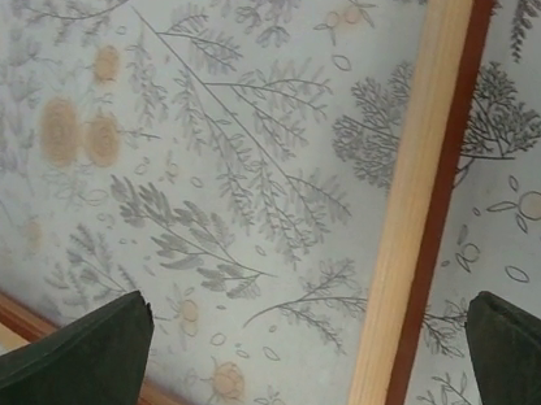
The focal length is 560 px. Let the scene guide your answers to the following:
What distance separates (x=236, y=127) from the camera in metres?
0.247

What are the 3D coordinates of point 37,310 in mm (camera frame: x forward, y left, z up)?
(354, 144, -68)

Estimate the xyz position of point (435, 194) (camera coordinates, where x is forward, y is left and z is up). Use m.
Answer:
(0.184, -0.055, 0.003)

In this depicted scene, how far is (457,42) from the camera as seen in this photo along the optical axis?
0.179 metres

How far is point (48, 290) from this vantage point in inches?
13.56

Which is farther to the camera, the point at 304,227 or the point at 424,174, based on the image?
the point at 304,227

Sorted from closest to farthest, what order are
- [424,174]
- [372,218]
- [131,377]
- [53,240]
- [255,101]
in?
[131,377], [424,174], [372,218], [255,101], [53,240]

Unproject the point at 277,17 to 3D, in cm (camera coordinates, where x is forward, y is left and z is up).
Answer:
(23.1, -0.3, 7.4)

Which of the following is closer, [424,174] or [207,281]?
[424,174]

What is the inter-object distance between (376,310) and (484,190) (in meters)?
0.055

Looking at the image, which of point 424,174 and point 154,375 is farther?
point 154,375

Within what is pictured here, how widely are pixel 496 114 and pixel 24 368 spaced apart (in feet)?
0.497

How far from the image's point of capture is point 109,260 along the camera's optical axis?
30.6 cm

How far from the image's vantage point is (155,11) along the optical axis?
27.7 centimetres

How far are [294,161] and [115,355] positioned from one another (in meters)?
0.125

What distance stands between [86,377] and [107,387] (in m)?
0.011

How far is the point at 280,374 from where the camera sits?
0.236 m

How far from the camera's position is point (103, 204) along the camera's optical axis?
1.007 feet

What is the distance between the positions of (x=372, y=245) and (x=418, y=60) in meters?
0.068

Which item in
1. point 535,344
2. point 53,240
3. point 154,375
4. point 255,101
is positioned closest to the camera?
point 535,344

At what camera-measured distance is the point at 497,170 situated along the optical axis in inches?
7.01

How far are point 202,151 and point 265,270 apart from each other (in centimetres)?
6.3

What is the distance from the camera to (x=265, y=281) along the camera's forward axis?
23.9 cm
